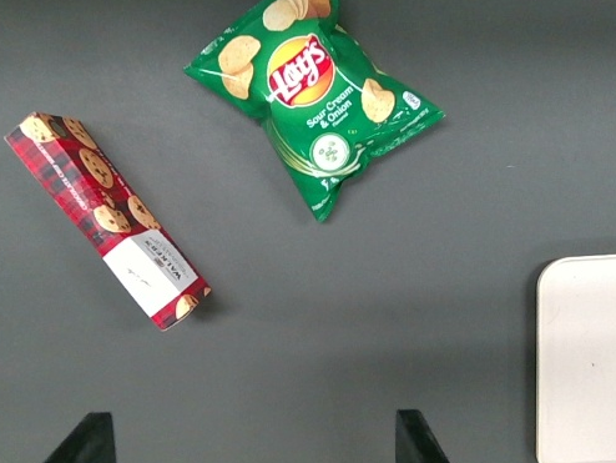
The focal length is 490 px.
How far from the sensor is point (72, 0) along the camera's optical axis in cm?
51.5

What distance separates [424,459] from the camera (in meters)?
0.114

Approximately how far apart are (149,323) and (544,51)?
20.76 inches

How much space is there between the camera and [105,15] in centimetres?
51.7

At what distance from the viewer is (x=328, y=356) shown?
0.555 m

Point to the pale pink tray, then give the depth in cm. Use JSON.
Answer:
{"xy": [611, 365], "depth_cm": 56.5}

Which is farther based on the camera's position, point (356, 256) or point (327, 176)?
point (356, 256)

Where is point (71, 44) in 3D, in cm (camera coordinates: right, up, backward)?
(-25.5, 20.1, -51.8)

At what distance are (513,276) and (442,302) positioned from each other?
3.34 inches

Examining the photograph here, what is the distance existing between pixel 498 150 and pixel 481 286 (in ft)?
0.497

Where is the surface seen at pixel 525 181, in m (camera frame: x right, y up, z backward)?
(0.239, 0.054, -0.546)

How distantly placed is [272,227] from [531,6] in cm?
36.0

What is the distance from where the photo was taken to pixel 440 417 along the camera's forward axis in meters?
0.565

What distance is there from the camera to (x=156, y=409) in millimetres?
554

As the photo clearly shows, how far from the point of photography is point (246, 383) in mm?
555

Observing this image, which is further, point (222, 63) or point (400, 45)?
point (400, 45)

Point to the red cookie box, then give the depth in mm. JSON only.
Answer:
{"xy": [109, 220], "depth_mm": 454}

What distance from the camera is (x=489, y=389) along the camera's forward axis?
0.564m

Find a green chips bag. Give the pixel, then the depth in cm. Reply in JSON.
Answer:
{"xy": [316, 77], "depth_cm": 44.9}
